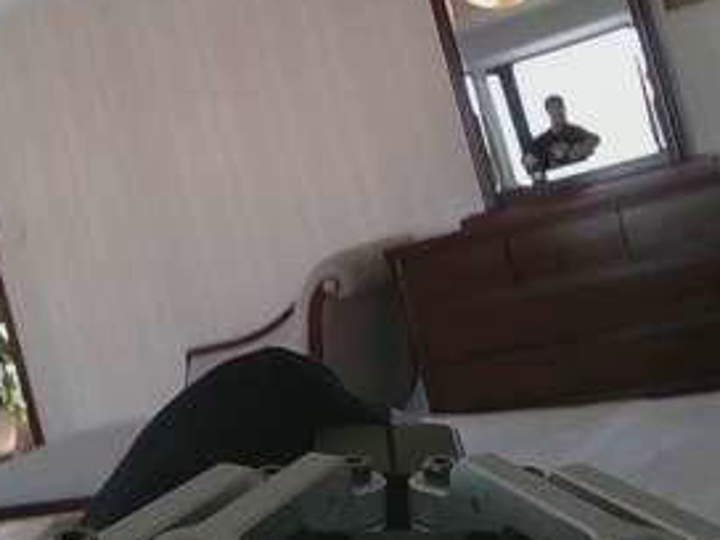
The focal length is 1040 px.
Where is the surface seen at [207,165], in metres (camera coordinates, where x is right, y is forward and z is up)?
(-0.609, 4.123, 0.421)

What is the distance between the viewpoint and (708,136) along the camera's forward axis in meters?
3.327

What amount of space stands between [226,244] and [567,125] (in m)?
1.450

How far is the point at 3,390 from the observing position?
17.272 feet

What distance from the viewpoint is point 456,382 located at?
3.307 m

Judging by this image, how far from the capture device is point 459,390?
3311 mm

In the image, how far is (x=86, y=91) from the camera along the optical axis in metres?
4.312

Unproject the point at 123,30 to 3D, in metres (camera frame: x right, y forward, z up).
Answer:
(-0.974, 4.188, 0.987)

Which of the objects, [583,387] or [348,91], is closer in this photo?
[583,387]

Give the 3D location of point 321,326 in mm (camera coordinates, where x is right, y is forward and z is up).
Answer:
(-119, 3199, -170)

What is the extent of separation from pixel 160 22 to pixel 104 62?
0.322 meters

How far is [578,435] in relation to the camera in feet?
4.744

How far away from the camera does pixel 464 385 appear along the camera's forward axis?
3.300 meters

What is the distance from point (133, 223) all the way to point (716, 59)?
2362 mm

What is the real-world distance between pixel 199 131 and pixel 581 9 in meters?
1.576

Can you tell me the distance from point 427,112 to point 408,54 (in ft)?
0.724

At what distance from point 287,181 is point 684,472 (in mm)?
2927

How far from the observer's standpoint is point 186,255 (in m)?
4.225

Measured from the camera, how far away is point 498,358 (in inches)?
127.52

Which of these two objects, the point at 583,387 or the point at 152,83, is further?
the point at 152,83
